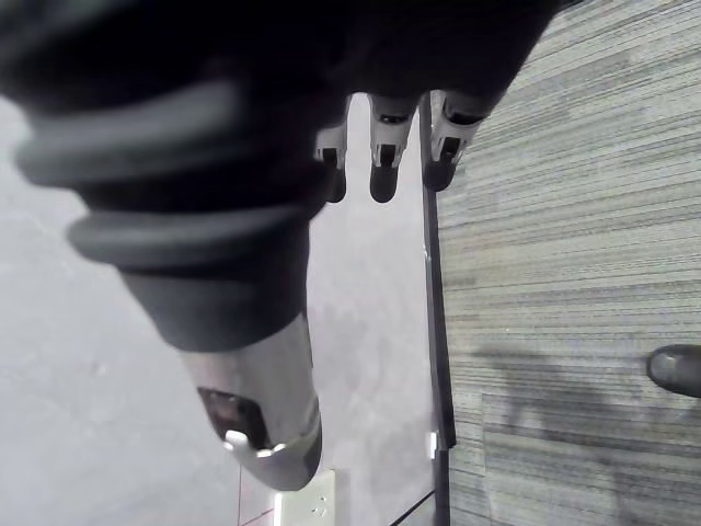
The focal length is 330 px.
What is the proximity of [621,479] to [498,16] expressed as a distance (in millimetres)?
687

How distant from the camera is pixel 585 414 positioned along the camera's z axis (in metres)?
0.535

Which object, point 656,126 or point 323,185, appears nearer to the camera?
point 323,185

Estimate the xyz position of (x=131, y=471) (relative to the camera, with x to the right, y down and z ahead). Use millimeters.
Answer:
(-144, 136, 228)

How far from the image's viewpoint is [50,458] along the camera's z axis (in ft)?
0.640

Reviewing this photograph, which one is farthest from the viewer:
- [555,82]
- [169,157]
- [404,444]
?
[555,82]

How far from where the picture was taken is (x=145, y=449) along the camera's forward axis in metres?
0.236

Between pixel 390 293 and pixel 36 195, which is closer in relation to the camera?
pixel 36 195

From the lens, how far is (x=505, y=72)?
7.7 centimetres

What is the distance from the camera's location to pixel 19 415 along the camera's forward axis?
18.7 cm

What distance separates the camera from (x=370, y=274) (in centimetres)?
52.1

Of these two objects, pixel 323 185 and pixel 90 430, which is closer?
pixel 323 185

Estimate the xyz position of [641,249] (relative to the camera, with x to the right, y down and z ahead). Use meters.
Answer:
(0.484, -0.042, 0.529)

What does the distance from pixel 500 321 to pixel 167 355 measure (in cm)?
58.5

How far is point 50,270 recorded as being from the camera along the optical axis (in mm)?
211

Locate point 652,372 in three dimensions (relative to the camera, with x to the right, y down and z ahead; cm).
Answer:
(47.1, 14.6, 49.4)

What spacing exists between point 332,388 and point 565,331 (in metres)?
0.435

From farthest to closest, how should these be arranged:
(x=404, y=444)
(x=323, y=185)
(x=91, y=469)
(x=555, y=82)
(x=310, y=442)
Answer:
(x=555, y=82)
(x=404, y=444)
(x=91, y=469)
(x=310, y=442)
(x=323, y=185)

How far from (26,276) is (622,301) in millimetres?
728

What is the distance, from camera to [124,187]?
45 mm

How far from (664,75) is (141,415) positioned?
881 mm

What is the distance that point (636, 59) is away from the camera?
0.577 meters

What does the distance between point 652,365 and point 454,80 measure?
0.642 metres
